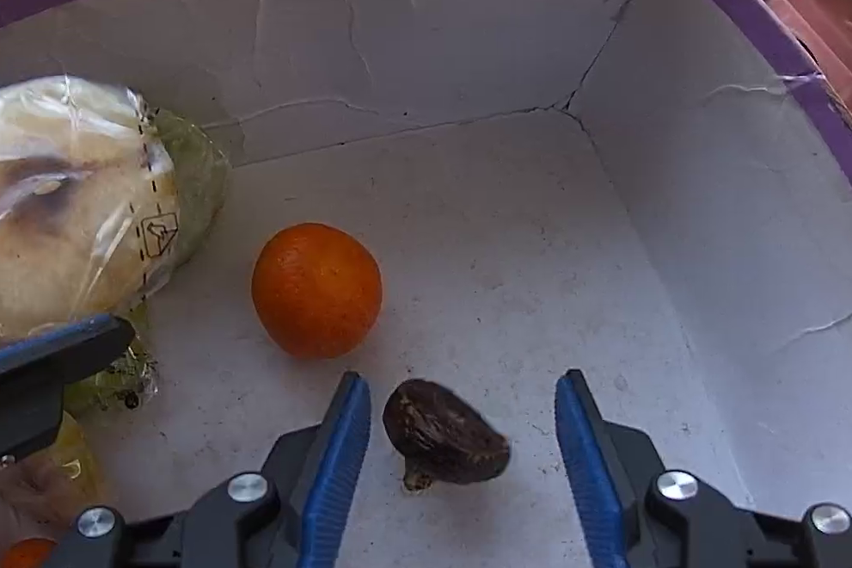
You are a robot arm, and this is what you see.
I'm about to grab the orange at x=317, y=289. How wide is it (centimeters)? I'd say 4.5 centimeters.
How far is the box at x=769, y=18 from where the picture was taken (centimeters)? It's about 14.7 centimeters away.
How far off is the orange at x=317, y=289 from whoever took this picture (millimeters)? Approximately 161 millimeters.
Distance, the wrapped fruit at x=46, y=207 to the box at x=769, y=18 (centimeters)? Roughly 21.1 centimeters.
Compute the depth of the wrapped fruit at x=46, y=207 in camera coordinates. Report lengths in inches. The depth is 3.1 inches.
